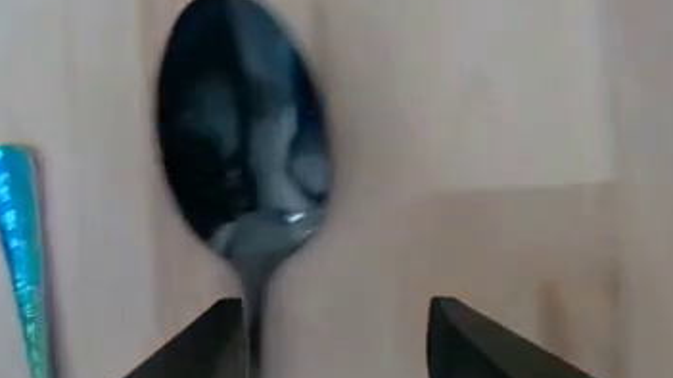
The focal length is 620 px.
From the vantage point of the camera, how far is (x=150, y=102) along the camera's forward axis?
176 millimetres

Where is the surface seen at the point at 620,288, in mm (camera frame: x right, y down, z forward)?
(67, 24, 151)

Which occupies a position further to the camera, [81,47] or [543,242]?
[81,47]

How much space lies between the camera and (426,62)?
0.533ft

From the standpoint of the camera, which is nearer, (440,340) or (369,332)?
(440,340)

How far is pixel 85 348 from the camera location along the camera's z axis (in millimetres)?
175

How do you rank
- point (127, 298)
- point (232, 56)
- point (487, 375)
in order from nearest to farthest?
point (487, 375)
point (232, 56)
point (127, 298)

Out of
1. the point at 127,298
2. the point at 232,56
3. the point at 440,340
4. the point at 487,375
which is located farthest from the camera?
the point at 127,298

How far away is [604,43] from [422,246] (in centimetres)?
6.5

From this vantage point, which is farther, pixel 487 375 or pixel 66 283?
pixel 66 283

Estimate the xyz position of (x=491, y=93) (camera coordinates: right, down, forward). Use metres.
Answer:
(0.038, -0.024, 0.159)

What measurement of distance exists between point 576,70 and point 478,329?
8.7cm

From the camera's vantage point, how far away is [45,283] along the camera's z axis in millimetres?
179

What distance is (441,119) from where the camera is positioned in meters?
0.161

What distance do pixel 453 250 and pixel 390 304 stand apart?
0.069 feet

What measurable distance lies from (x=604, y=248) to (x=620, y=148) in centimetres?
2.4

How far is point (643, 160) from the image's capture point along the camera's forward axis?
15.2cm

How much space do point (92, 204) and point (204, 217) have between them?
4.6 centimetres

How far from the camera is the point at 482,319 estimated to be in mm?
95

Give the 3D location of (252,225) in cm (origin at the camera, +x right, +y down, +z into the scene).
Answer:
(-2.1, 0.9, 15.2)

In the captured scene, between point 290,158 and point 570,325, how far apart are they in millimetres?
78

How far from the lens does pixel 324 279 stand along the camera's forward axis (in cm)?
16.4

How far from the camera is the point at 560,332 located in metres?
0.153
